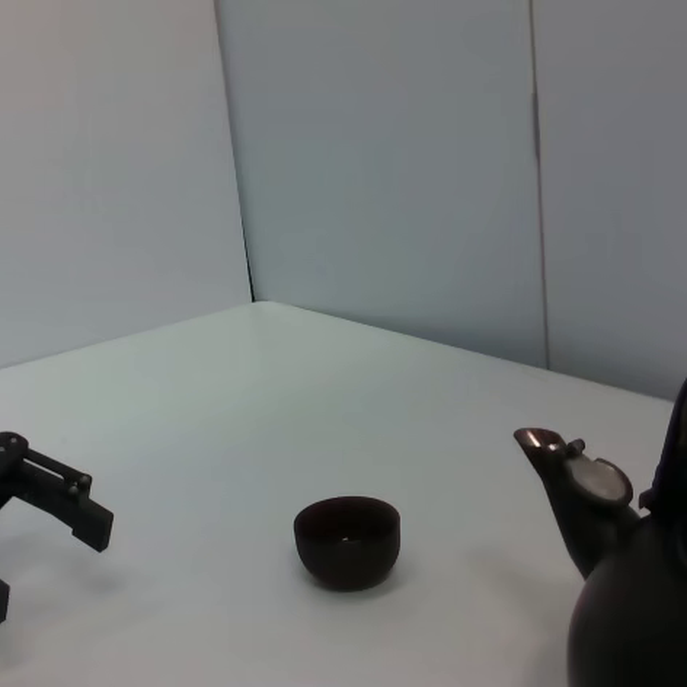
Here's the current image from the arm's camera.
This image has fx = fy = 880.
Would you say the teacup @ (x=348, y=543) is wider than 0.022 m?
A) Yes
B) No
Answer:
A) Yes
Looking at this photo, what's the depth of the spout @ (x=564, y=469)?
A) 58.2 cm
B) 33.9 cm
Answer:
B) 33.9 cm
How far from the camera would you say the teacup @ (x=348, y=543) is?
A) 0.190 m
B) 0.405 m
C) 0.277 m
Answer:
B) 0.405 m
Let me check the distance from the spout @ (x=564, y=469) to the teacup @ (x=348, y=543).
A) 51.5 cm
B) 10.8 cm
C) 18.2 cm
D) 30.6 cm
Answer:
B) 10.8 cm
